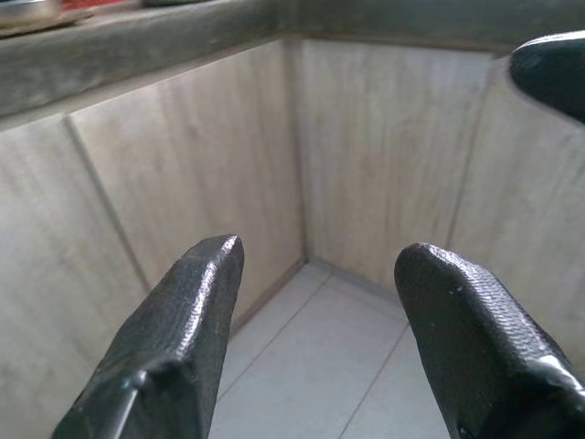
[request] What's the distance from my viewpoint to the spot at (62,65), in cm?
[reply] 48.8 cm.
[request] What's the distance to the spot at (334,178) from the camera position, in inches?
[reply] 37.2 in.
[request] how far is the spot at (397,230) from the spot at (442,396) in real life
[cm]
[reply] 86.2 cm.
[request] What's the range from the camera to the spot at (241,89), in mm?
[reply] 745 mm.
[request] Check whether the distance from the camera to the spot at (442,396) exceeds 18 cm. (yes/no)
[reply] No.
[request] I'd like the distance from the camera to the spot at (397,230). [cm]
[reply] 91.0 cm.
